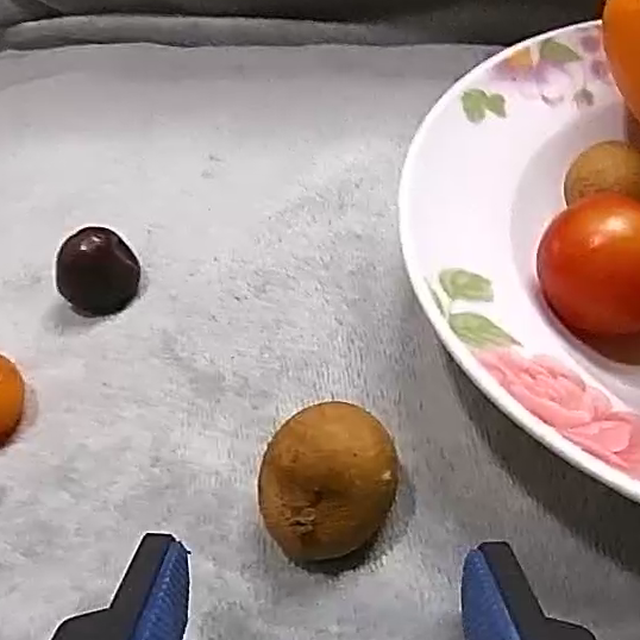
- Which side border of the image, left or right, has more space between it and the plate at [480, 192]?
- Left
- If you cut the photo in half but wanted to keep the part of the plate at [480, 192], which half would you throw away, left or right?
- Left
